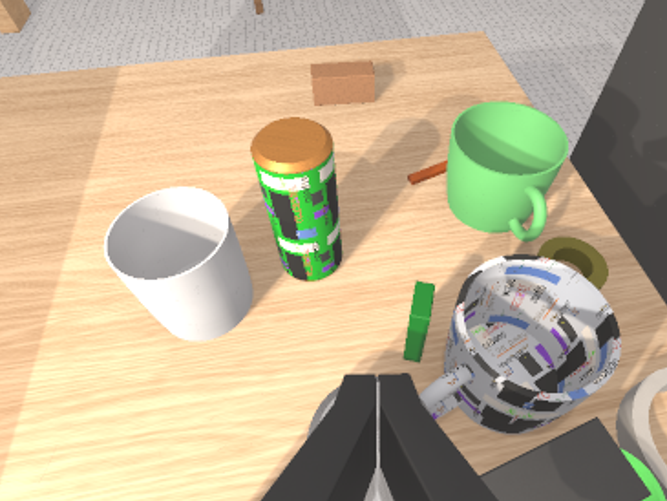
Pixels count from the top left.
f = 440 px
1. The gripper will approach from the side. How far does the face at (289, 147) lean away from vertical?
90°.
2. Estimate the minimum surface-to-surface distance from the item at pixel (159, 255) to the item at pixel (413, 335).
13 centimetres.
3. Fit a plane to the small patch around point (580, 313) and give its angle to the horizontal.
89°.
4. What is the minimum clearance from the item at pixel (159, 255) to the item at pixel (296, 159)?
3 centimetres.
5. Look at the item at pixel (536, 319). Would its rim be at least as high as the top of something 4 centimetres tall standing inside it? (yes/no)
Yes.
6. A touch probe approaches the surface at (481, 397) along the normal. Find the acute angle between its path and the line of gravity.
88°.
